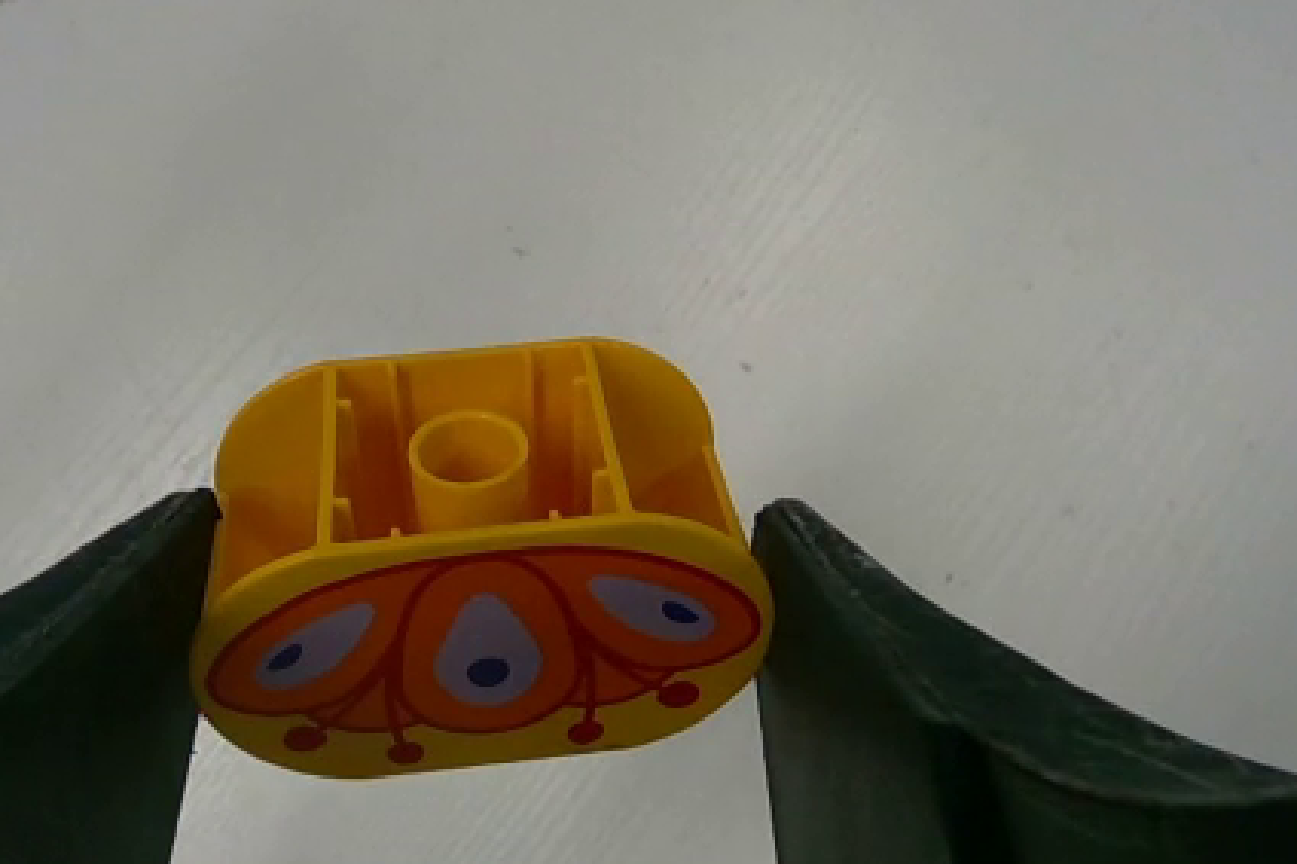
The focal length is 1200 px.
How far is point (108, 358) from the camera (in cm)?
32.7
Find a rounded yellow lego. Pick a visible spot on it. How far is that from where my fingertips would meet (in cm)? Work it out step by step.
Where the fingertips would meet: at (474, 527), depth ~ 14.9 cm
Rounded yellow lego: at (480, 557), depth ~ 11.5 cm
Ahead = object depth - fingertip depth = 11.5 - 14.9 = -3.4 cm
Right of the fingertips ~ 0.2 cm
Down from the fingertips ~ -0.1 cm
Straight-line distance = sqrt(ahead**2 + right**2 + down**2) = sqrt((-3.4)**2 + 0.2**2 + (-0.1)**2) = 3.4 cm
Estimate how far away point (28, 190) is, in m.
0.339
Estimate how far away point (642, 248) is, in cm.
32.2
